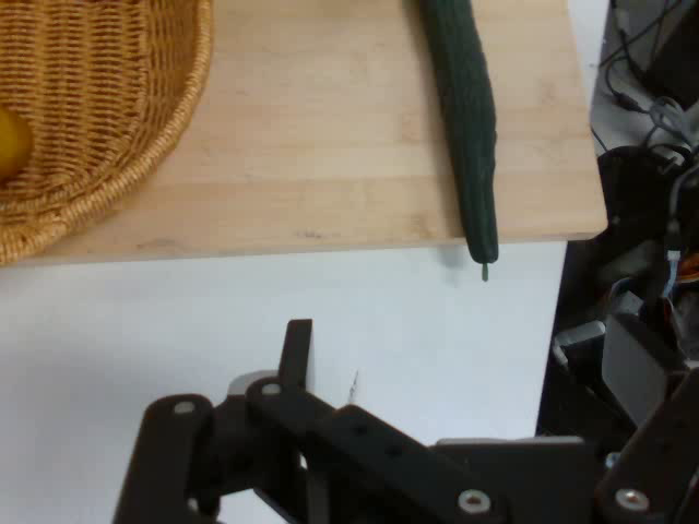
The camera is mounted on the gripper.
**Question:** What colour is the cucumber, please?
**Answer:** Dark green

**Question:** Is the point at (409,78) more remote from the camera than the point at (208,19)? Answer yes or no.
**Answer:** Yes

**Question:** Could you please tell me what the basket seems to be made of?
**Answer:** Woven wicker

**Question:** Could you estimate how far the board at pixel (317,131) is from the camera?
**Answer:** Approximately 45.0cm

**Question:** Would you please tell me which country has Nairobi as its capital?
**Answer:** Kenya

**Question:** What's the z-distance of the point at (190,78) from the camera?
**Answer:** Approximately 36.6cm

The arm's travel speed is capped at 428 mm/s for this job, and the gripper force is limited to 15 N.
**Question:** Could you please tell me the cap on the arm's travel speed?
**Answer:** The arm's travel speed is capped at 428 mm/s.

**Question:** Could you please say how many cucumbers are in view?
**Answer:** One

